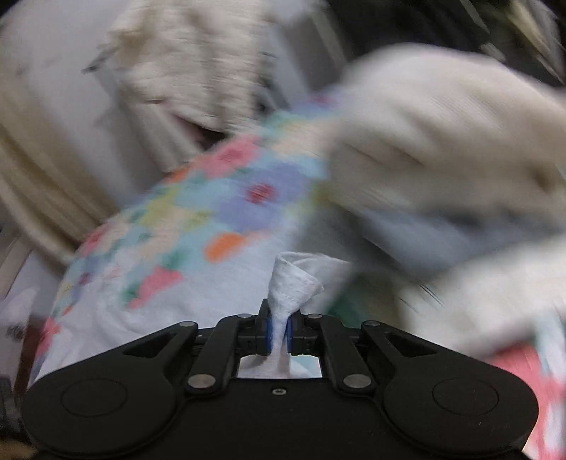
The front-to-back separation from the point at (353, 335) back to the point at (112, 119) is 95 centimeters.
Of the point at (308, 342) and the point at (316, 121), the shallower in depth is the point at (308, 342).
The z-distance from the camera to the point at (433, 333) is 12 centimeters.
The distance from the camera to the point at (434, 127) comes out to 10 centimeters.
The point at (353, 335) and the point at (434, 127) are 10 centimeters apart.
